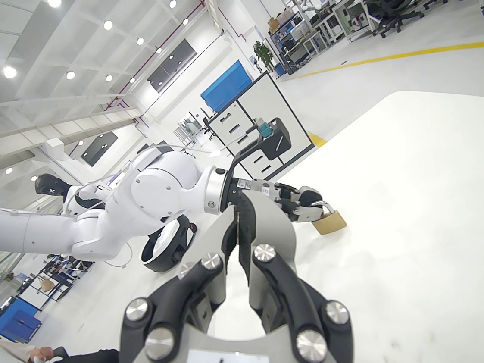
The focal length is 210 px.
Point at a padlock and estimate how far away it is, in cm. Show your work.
Location: (332, 221)
Edges: (314, 225), (335, 210)
Apparent span = √((335 - 314)² + (225 - 210)²) = 26 px
Real span ≈ 3.9 cm
Distance from the camera = focal length · real span / apparent span = 210 · 3.9 / 26 = 31.5 cm
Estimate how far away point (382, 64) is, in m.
2.434
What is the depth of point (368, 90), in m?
2.227
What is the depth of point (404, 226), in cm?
25.6
